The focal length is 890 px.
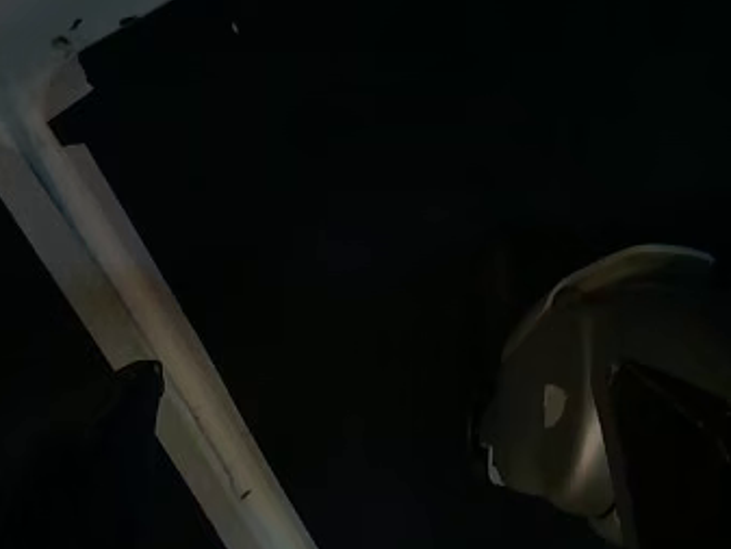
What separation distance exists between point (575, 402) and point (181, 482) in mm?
429

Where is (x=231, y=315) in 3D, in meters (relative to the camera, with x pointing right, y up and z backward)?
(-0.093, -0.029, -0.608)

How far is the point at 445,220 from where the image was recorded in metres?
0.60

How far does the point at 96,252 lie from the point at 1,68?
5.37 inches

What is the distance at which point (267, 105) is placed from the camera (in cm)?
59.1

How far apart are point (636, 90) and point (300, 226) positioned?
0.24 metres

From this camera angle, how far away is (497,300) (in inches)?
23.95

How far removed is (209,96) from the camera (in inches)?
23.15

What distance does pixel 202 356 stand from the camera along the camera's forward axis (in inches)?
24.06

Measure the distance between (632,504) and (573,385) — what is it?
168mm

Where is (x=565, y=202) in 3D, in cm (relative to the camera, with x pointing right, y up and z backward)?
(13.4, 4.8, -60.1)

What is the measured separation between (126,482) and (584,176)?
0.54 metres

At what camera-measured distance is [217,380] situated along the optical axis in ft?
2.01

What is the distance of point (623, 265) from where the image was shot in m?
0.36

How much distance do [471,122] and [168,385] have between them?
0.28 meters

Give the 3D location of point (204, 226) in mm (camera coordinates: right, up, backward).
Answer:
(-109, 32, -599)

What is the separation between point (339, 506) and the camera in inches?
24.66

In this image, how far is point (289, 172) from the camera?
597 mm
